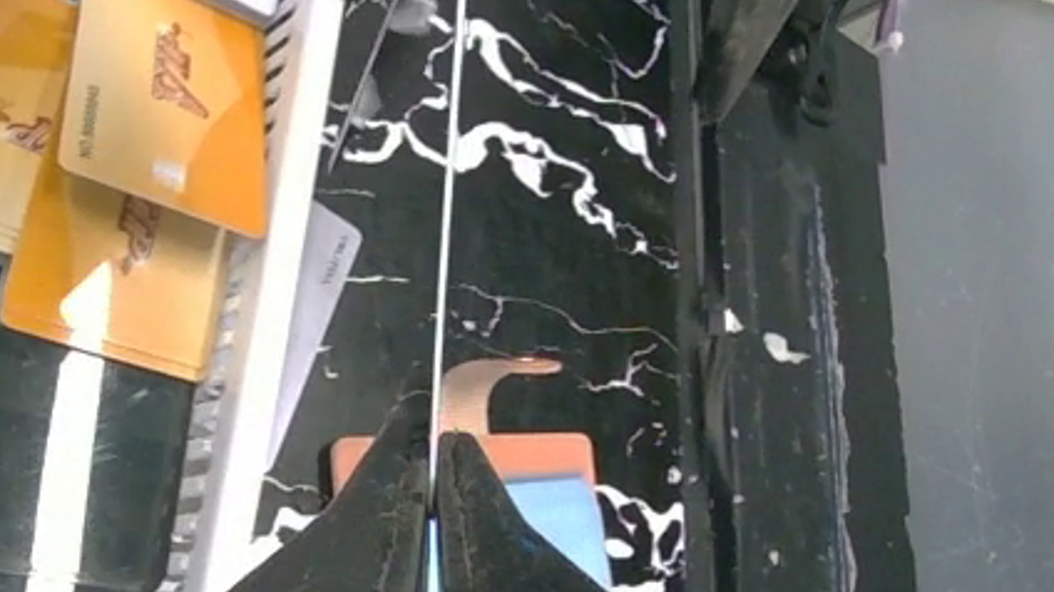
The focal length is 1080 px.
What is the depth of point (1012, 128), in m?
0.66
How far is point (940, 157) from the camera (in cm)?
59.0
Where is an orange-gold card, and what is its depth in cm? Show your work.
Position in the image: (160, 138)
Edges: (73, 61), (265, 127)
Apparent span = √((265 − 73)² + (127 − 61)²) = 203 px
Real span ≈ 5.3 cm
Depth = focal length × real span / apparent span = 1080 × 5.3 / 203 = 28.2 cm
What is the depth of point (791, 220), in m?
0.49
